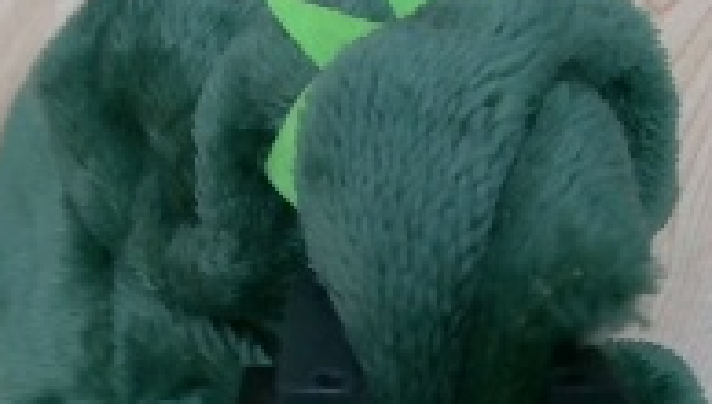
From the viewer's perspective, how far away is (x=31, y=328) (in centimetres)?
13.1

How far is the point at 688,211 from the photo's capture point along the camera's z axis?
17.7 cm

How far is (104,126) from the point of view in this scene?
0.367 ft

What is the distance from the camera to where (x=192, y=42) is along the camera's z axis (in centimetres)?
10.0

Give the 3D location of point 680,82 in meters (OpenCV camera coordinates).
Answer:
(0.073, -0.026, 0.184)

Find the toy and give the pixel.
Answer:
[291, 225]

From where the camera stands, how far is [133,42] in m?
0.10

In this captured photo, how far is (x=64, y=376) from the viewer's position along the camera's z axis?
122 millimetres

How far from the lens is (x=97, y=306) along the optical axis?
4.84 inches

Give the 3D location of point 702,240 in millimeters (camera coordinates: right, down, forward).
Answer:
(76, 9, 176)

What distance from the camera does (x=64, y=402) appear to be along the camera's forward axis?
122 mm
